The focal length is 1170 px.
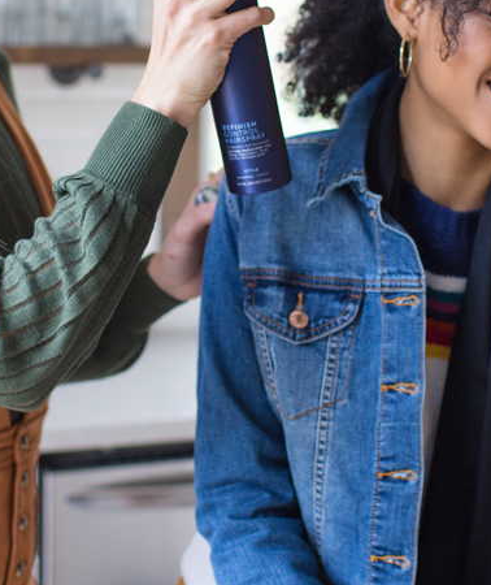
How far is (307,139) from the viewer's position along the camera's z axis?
1.29m

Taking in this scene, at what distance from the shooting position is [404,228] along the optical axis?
123 cm

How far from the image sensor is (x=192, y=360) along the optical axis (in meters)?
2.42

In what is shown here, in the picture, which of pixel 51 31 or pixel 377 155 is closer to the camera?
pixel 377 155

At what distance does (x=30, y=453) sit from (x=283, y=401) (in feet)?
0.97

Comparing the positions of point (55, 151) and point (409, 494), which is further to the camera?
point (55, 151)

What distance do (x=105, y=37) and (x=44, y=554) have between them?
108 cm

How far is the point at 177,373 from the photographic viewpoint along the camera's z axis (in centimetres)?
229

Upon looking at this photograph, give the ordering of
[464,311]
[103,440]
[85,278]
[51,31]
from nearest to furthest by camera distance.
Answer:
[85,278] < [464,311] < [103,440] < [51,31]

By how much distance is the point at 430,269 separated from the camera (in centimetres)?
123

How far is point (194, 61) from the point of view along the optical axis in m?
1.02

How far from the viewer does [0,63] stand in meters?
1.49

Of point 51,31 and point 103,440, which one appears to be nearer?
point 103,440

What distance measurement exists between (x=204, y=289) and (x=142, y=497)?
754mm

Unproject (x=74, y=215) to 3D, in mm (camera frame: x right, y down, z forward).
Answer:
(-150, -68, 1023)

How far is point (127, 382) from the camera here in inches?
86.7

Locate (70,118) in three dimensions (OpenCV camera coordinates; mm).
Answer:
(-372, -369, 2483)

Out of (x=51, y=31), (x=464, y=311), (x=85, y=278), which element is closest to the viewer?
(x=85, y=278)

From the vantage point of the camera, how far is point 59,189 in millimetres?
1070

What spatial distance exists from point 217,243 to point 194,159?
1377 mm

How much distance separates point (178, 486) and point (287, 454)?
0.75 metres

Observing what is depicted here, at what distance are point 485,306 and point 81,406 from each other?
3.33ft

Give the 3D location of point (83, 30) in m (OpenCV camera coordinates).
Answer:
(-0.33, -0.53, 2.38)
